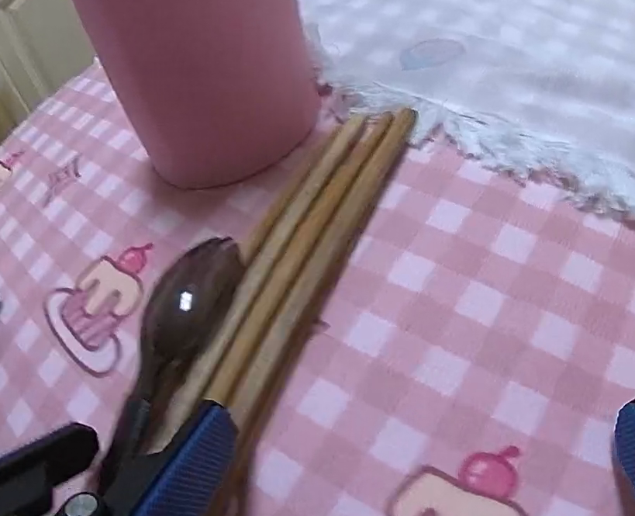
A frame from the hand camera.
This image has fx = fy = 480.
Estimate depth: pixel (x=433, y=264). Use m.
0.147
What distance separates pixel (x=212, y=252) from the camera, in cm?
15.3
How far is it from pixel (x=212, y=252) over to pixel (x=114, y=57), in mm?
76
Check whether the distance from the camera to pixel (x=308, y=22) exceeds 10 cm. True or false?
true
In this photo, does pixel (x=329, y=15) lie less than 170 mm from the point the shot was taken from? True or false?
false
